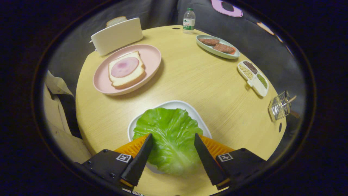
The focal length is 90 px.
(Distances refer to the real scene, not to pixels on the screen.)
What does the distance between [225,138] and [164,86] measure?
0.19m

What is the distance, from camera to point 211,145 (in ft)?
0.33

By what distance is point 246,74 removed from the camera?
0.21m

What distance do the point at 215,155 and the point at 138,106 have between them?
0.17 m

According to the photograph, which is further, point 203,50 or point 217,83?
point 203,50

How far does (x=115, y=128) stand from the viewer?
0.15 m

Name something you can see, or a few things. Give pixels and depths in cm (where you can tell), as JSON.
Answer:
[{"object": "green lettuce leaf", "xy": [170, 136], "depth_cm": 13.3}, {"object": "water bottle", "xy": [188, 20]}, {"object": "pink plate", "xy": [151, 55], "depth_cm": 22.0}, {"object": "small wire rack", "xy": [279, 106]}, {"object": "white tray", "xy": [174, 105], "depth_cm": 17.4}, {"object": "pale green oval dish", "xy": [202, 45], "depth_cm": 25.0}]

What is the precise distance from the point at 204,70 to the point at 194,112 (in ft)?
0.48

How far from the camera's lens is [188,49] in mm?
273

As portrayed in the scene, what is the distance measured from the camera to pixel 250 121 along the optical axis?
6.72 inches

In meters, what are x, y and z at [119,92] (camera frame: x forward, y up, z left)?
(0.156, 0.022, 0.116)

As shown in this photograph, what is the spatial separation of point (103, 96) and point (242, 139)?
38.0 centimetres

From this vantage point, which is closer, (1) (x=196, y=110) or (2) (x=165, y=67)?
(1) (x=196, y=110)

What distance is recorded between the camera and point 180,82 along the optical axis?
0.682 ft

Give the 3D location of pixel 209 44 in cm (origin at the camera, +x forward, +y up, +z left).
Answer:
(27.4, 27.0, -13.4)

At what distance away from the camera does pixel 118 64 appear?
0.19 m

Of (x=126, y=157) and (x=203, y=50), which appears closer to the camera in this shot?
(x=126, y=157)

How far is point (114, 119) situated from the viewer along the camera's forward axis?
0.16m
